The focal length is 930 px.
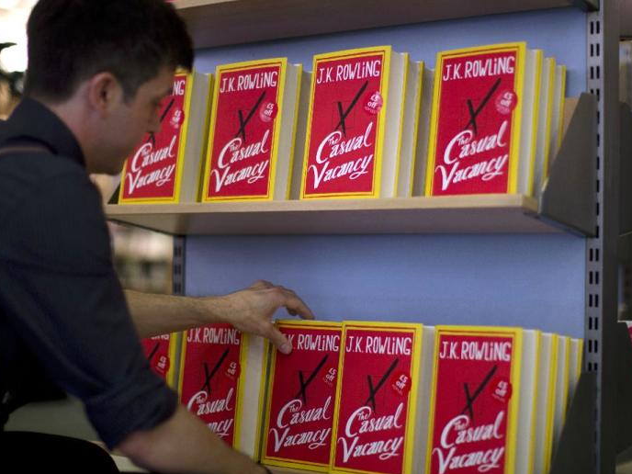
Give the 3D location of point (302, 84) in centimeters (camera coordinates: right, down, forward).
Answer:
(-3, -34, 207)

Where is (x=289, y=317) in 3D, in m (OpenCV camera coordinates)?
(-0.07, 0.20, 2.33)

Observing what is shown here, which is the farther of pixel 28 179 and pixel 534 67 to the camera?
pixel 534 67

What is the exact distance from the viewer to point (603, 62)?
190 cm

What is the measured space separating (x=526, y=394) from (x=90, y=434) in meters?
3.47

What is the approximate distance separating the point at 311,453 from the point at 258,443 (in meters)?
0.14

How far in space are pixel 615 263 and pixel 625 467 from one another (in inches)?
93.4

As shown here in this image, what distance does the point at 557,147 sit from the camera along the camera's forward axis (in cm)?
179

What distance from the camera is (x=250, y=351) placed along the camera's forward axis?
2.06 meters

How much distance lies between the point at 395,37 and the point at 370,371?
2.64ft

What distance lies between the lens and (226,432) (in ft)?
6.81

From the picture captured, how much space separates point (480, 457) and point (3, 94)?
12.4 feet

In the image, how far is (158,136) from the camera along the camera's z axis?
2.16m

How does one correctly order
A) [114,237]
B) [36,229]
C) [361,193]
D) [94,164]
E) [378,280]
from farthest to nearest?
1. [114,237]
2. [378,280]
3. [361,193]
4. [94,164]
5. [36,229]

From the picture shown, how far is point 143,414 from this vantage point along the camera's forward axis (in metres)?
1.26

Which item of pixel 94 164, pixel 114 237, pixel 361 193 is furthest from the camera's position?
pixel 114 237

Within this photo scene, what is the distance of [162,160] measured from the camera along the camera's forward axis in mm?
2146

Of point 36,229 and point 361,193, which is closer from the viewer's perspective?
point 36,229

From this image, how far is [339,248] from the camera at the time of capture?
226 cm

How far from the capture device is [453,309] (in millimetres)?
2100

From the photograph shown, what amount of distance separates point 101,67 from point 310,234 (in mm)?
997

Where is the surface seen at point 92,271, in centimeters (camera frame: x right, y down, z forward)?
(-30, 5, 123)

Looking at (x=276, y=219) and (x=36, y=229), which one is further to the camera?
(x=276, y=219)
